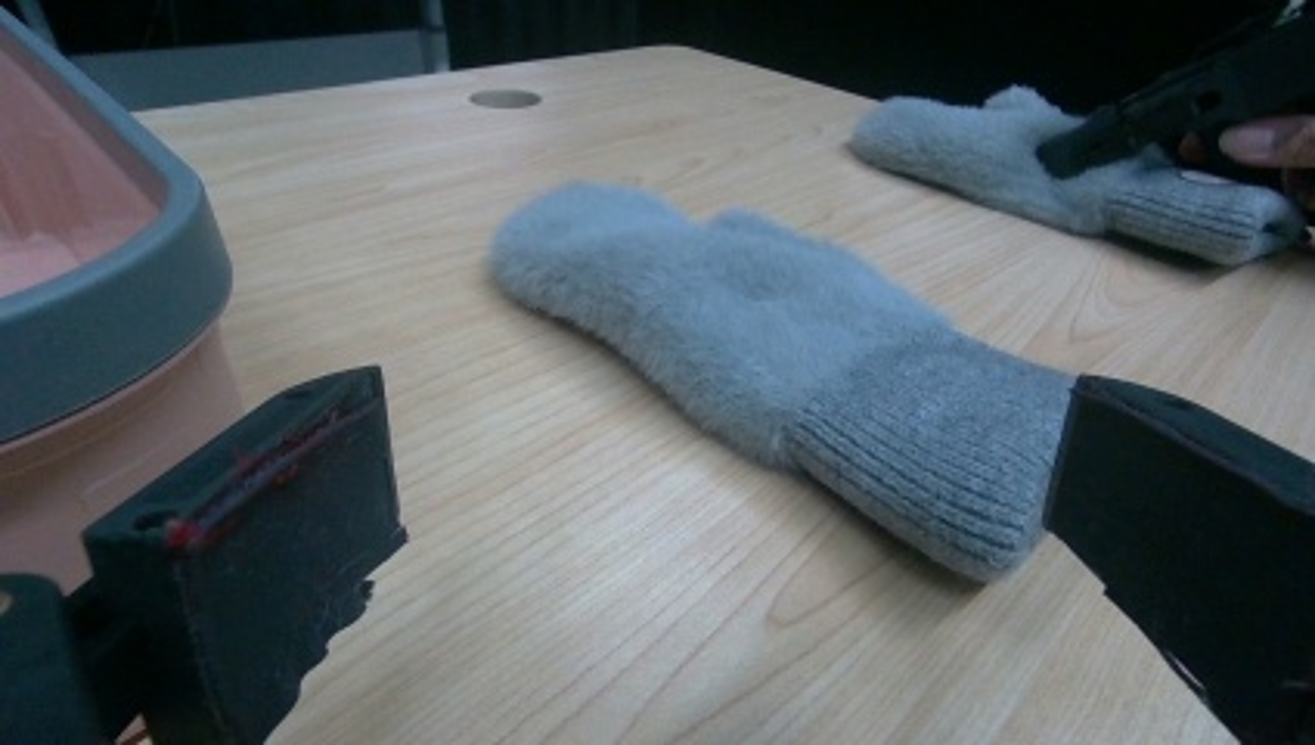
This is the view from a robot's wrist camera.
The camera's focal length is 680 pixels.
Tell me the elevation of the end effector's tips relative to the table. The fingertips are 6 cm off the table.
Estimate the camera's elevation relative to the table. The camera is 14 cm above the table.
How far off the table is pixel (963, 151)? Relative to the table, the height of pixel (963, 151) is 2 cm.
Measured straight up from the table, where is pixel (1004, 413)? Relative to the table, the height of pixel (1004, 413) is 3 cm.
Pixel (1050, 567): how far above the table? Relative to the table, the height of pixel (1050, 567) is 0 cm.
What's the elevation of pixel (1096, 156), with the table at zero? Pixel (1096, 156) is 4 cm above the table.
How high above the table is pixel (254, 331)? Pixel (254, 331) is 0 cm above the table.
